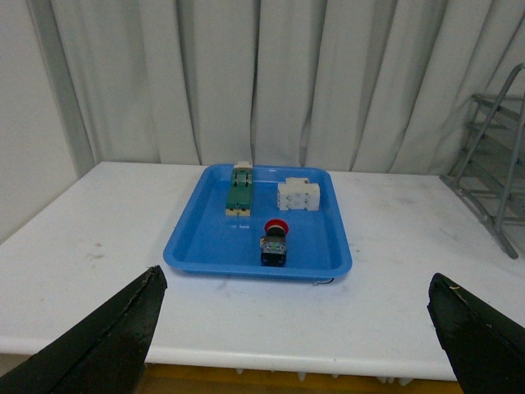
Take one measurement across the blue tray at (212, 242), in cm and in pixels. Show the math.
Physical size: about 25.9 cm
Opposite edges: (181, 216), (342, 226)
Size in the image = sqrt((342 - 181)^2 + (226 - 216)^2) = 161 px
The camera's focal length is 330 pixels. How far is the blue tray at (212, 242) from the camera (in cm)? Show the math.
Distance = focal length * physical size / size in the image = 330 * 25.9 / 161 = 53.1 cm
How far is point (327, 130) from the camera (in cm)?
67.3
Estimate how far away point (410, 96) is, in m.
0.656
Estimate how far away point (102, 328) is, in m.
0.071
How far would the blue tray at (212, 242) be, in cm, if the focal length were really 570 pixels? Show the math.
Distance = focal length * physical size / size in the image = 570 * 25.9 / 161 = 91.7 cm
